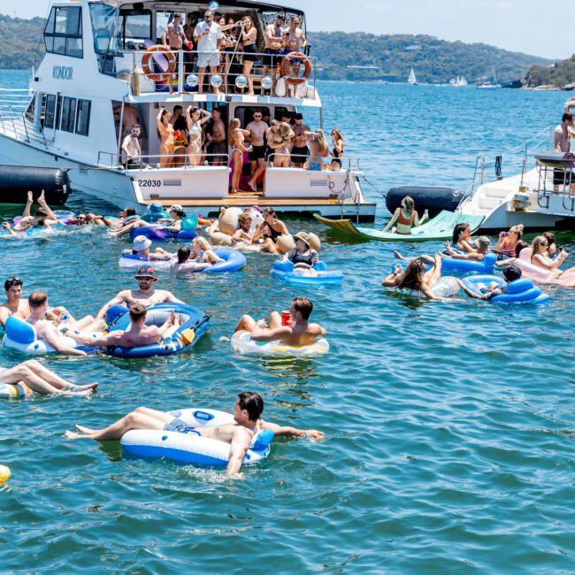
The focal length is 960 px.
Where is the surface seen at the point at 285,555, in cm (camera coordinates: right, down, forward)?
(-2, 235, 841)

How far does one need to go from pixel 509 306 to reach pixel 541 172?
9.56 m

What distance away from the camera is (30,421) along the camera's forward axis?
433 inches

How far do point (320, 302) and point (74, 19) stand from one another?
1328cm

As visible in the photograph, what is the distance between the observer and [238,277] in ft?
59.9

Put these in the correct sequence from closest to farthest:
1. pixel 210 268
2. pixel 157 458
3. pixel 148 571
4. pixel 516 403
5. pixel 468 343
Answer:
pixel 148 571 < pixel 157 458 < pixel 516 403 < pixel 468 343 < pixel 210 268

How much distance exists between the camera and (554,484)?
393 inches

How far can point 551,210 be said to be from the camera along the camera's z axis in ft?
73.9

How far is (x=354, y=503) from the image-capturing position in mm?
9383

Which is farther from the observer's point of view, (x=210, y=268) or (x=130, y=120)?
(x=130, y=120)

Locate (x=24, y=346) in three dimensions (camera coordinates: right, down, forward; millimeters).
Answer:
(-3579, 800, 13047)

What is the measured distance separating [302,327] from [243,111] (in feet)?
41.1

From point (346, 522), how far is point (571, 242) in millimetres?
15163

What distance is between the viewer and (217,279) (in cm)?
1811

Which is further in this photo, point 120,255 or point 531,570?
point 120,255

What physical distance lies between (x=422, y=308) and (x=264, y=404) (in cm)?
579

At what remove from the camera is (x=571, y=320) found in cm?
1606

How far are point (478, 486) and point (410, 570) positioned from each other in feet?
6.20

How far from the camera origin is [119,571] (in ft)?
26.5

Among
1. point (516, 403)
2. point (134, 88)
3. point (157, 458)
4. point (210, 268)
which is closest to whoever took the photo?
point (157, 458)

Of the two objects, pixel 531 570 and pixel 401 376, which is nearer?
pixel 531 570

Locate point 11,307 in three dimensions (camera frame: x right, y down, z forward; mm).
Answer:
(-3954, 286, 13766)

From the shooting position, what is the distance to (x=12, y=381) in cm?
1169
